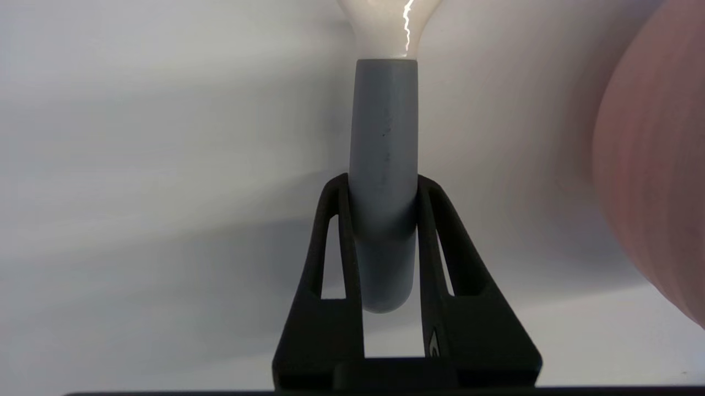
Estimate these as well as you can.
How far from the camera would you say the grey handle @ 384,138 is, in cm?
=> 10.7 cm.
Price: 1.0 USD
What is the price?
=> The price is 1.0 USD.
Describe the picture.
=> A black two-fingered gripper holds a grey, rounded-end handle attached to something pale and glossy, with a pinkish rounded object at the right edge.
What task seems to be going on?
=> The gripper seems to be grasping or moving a handheld item by its handle.
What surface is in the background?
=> It is a plain, whitish surface with soft shadows.
Depth order question: does pixel 510,261 come after pixel 464,107 going away from the camera?
=> Yes.
